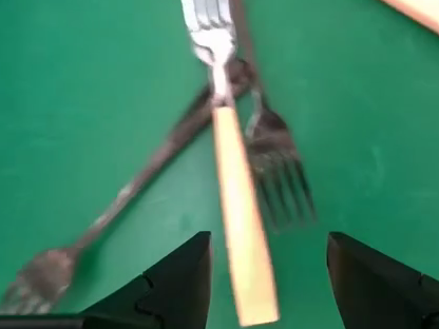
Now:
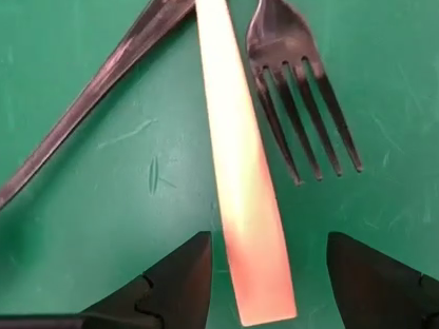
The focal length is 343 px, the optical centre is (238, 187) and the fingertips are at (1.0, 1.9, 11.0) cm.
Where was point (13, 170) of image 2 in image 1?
[93, 220]
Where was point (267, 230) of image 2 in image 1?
[259, 257]
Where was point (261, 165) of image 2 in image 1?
[255, 212]
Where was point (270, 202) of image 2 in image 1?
[262, 239]
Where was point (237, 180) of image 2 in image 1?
[239, 222]
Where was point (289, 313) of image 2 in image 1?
[275, 317]
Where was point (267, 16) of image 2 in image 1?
[261, 120]
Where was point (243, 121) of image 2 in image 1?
[242, 181]
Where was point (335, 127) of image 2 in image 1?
[302, 190]
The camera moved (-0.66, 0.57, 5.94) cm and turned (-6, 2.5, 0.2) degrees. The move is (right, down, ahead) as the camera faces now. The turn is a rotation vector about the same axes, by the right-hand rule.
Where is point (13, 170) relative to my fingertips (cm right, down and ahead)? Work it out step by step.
Same point in image 1: (93, 220)
Lens distortion: small
With the camera's turn undone = (93, 220) rotated by (6, -2.5, -0.2) degrees = (76, 185)
Parallax in x = 76 - 13 = 63 px
Pixels from centre = 76 - 238 = -162 px
Depth = (focal length * move right - pixels from centre * move ahead) / parallax = (343 * (-0.66) - (-162) * 5.94) / 63 = (-226.38 - (-962.28)) / 63 = 735.9 / 63 = 11.7 cm
Right of the camera = (x - centre x) * depth / focal length = (13 - 238) * 11.7 / 343 = -7.7 cm
Down from the camera = (y - centre y) * depth / focal length = (170 - 187) * 11.7 / 343 = -0.6 cm
From the fingertips = (right, down, depth) - fingertips = (-7.7, -0.6, 11.7) - (1.0, 1.9, 11.0) = (-8.7, -2.5, 0.7) cm
Between the fingers? no
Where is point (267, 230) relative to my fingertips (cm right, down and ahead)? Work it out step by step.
Same point in image 1: (259, 257)
Lens distortion: small
With the camera's turn undone = (259, 257) rotated by (6, -2.5, -0.2) degrees = (244, 220)
Parallax in x = 244 - 267 = -23 px
Pixels from centre = 244 - 238 = 6 px
Depth = (focal length * move right - pixels from centre * move ahead) / parallax = (343 * (-0.66) - 6 * 5.94) / (-23) = (-226.38 - 35.64) / (-23) = -262.02 / (-23) = 11.4 cm
Right of the camera = (x - centre x) * depth / focal length = (267 - 238) * 11.4 / 343 = 1.0 cm
Down from the camera = (y - centre y) * depth / focal length = (230 - 187) * 11.4 / 343 = 1.4 cm
From the fingertips = (right, down, depth) - fingertips = (1.0, 1.4, 11.4) - (1.0, 1.9, 11.0) = (0.0, -0.5, 0.4) cm
Between the fingers? maybe
